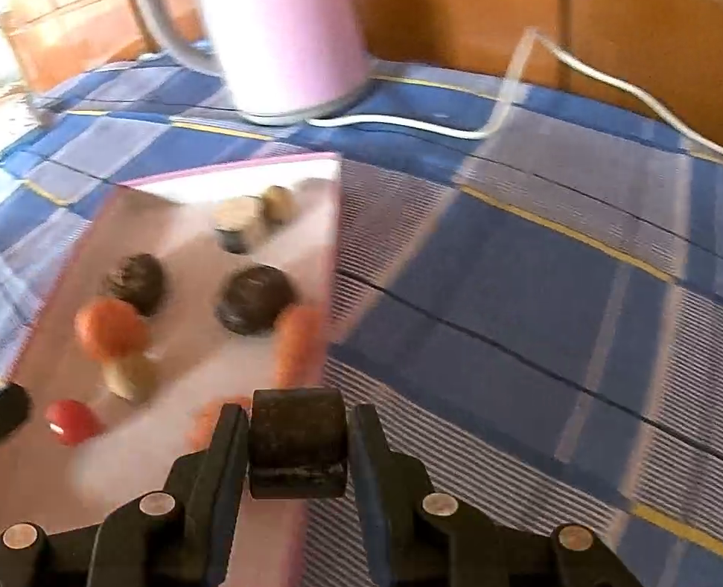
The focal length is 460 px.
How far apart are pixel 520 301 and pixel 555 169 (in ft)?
0.457

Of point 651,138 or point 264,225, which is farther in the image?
point 651,138

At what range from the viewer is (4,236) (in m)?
0.369

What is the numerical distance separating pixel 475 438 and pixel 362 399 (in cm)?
5.8

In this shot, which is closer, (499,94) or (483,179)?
(483,179)

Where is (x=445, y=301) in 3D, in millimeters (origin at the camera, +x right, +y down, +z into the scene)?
(47, 5, 253)

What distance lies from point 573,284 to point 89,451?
0.947ft

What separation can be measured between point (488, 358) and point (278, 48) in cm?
31.0

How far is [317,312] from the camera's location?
0.227m

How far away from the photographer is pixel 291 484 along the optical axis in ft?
0.361

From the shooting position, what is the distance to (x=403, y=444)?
200mm

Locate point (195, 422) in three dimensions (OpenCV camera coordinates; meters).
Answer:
(-0.081, 0.065, 0.209)

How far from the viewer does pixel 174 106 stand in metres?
0.504

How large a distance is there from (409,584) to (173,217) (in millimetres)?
324

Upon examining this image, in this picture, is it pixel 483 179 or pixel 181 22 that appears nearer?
pixel 483 179

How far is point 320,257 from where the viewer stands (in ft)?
0.914

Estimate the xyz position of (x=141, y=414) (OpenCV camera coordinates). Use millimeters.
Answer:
(-115, 64, 215)

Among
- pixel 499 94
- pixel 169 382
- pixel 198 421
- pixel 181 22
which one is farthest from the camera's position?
pixel 181 22

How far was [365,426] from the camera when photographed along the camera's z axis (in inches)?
4.18

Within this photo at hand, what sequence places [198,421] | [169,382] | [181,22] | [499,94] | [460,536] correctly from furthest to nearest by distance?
[181,22]
[499,94]
[169,382]
[198,421]
[460,536]

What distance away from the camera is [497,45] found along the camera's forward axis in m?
0.428

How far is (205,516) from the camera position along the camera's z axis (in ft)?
0.237

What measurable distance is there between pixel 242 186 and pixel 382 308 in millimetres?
153
